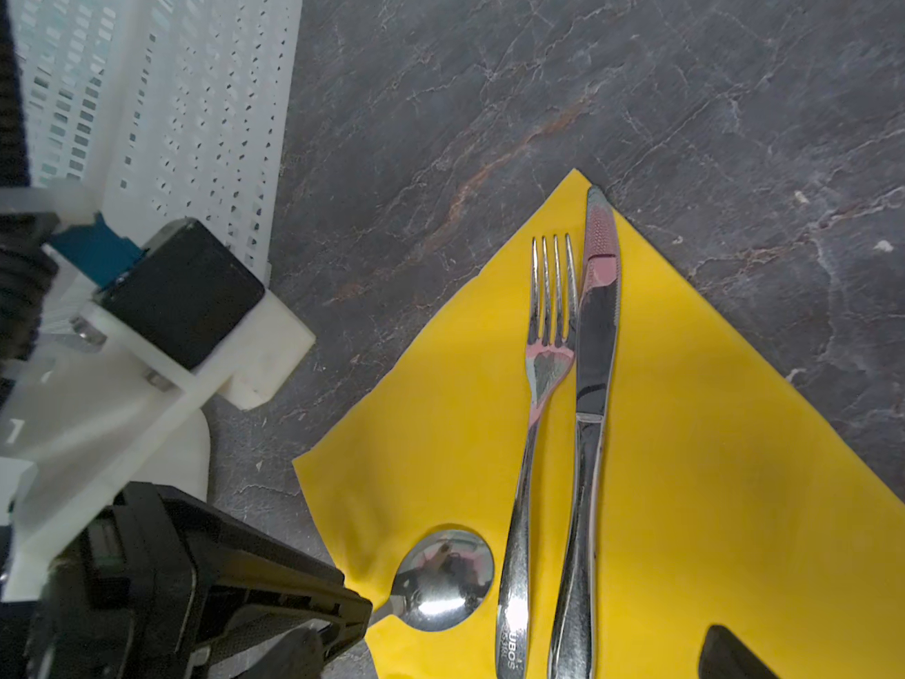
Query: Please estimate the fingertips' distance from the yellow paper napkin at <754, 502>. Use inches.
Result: 3.9 inches
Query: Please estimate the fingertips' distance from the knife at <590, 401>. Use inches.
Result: 4.1 inches
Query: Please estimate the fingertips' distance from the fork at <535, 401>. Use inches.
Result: 4.3 inches
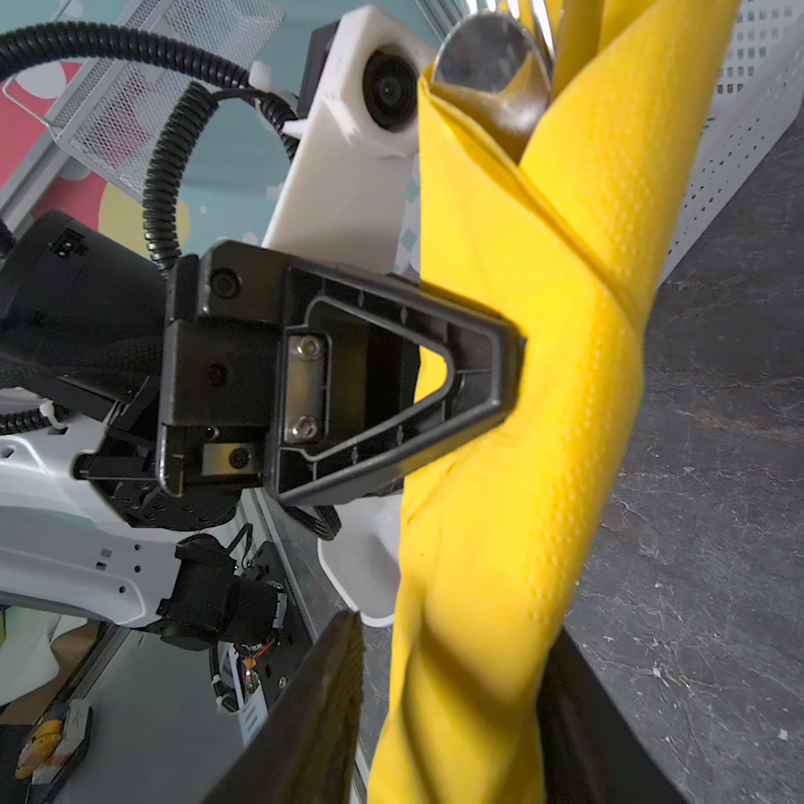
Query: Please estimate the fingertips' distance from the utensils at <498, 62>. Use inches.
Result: 4.2 inches
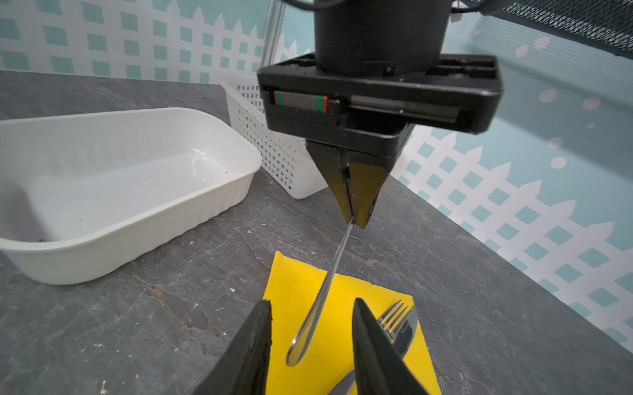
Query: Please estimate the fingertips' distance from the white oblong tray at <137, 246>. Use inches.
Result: 7.4 inches
